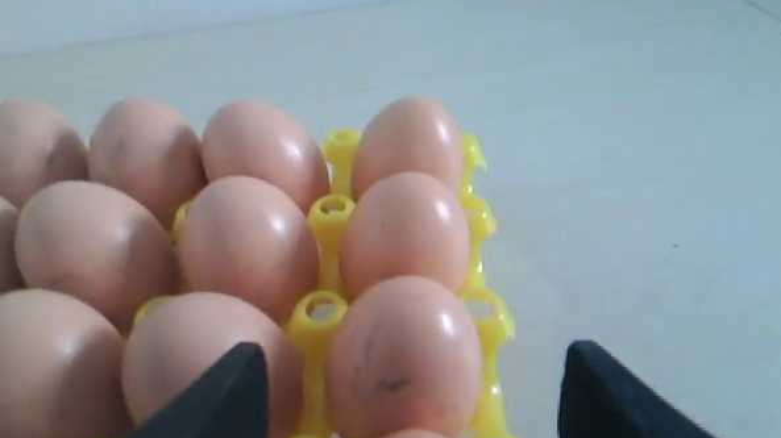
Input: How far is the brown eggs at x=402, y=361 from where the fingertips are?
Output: about 4 centimeters
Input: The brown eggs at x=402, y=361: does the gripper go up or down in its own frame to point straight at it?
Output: down
